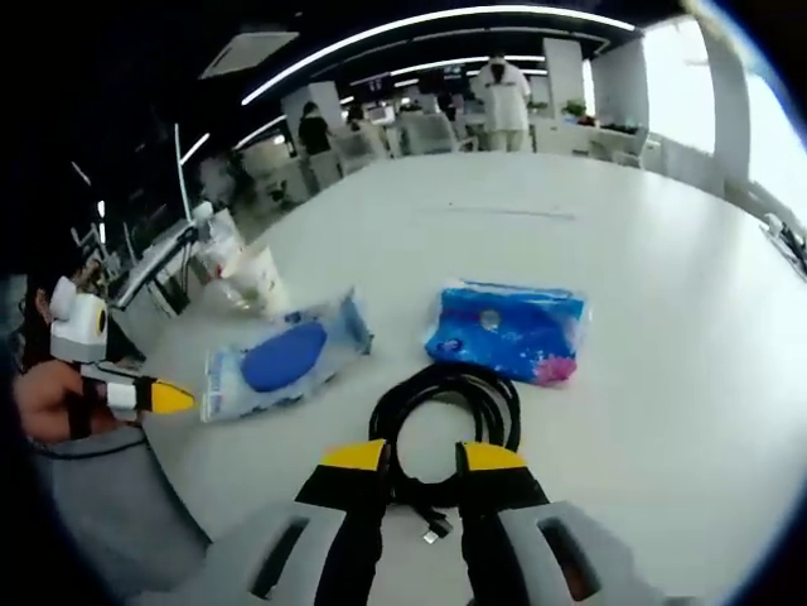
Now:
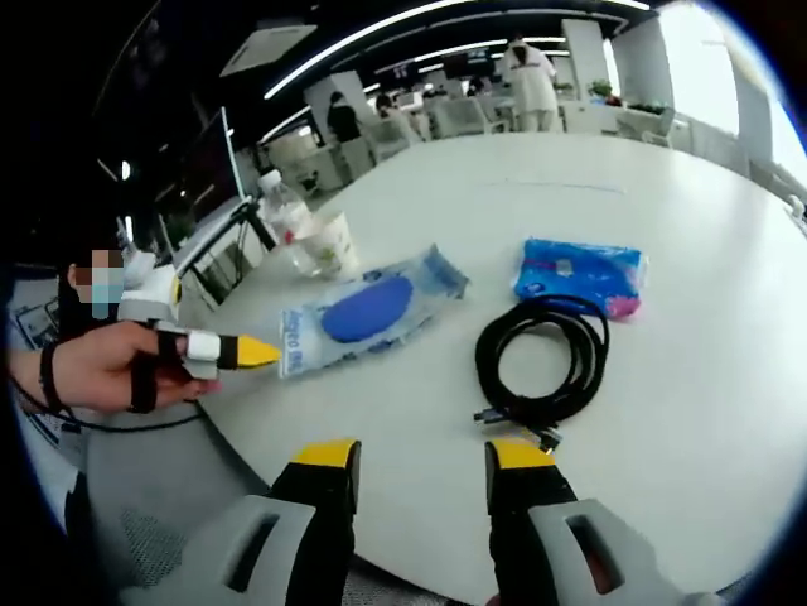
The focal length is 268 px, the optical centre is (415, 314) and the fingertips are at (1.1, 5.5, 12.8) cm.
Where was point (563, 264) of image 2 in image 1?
[489, 315]
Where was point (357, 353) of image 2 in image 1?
[266, 406]
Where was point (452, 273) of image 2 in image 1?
[359, 325]
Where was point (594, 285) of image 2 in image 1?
[523, 343]
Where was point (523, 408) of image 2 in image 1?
[411, 492]
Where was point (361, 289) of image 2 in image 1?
[280, 333]
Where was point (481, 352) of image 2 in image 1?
[378, 420]
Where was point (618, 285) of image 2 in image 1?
[552, 343]
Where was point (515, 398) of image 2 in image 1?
[406, 479]
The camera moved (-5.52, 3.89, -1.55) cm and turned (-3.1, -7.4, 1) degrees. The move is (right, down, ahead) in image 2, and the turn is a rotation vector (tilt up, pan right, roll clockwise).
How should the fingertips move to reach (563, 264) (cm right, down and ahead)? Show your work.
In image 1: (489, 315)
Lens distortion: too large to triangulate
Depth ~ 24.1 cm
Right of the camera ~ 15.1 cm
Down from the camera ~ -5.1 cm
Offset = (right, down, depth) - fingertips = (15.1, -5.1, 24.1) - (1.1, 5.5, 12.8) = (14.0, -10.6, 11.3) cm
Between the fingers? no
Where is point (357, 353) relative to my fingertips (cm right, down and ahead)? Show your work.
In image 1: (266, 406)
Lens distortion: too large to triangulate
Depth ~ 25.4 cm
Right of the camera = (x - centre x) * depth / focal length = (357 - 415) * 25.4 / 268 = -5.5 cm
Down from the camera = (y - centre y) * depth / focal length = (353 - 314) * 25.4 / 268 = 3.7 cm
Offset = (right, down, depth) - fingertips = (-5.5, 3.7, 25.4) - (1.1, 5.5, 12.8) = (-6.6, -1.8, 12.6) cm
Between the fingers? no
